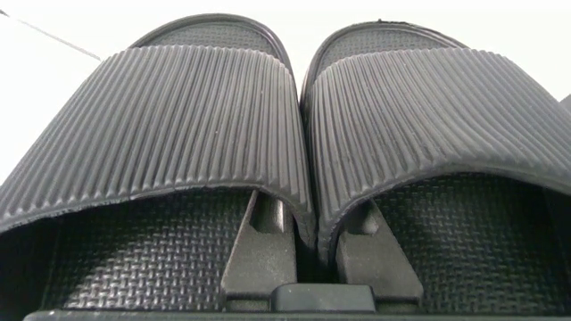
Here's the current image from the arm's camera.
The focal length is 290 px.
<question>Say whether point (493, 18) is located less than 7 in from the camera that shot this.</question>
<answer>Nope</answer>
